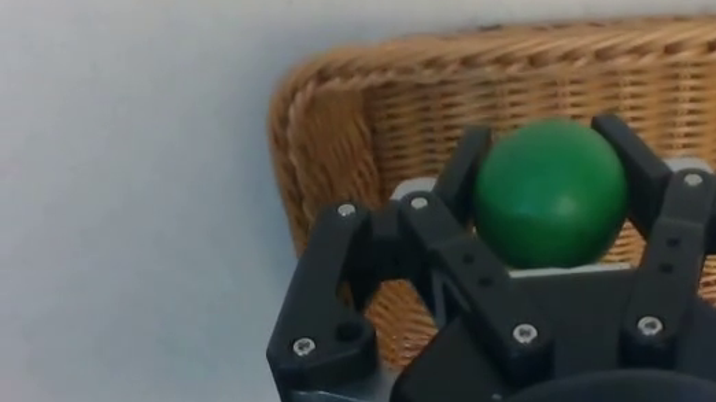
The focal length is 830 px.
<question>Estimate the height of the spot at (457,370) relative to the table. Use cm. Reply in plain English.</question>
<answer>It's 24.0 centimetres up.</answer>
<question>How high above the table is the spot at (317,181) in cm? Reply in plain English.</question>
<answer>Its height is 5.7 centimetres.</answer>
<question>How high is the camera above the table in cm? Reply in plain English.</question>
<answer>The camera is at 33.7 centimetres.</answer>
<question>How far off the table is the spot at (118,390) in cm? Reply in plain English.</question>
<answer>It's 0.0 centimetres up.</answer>
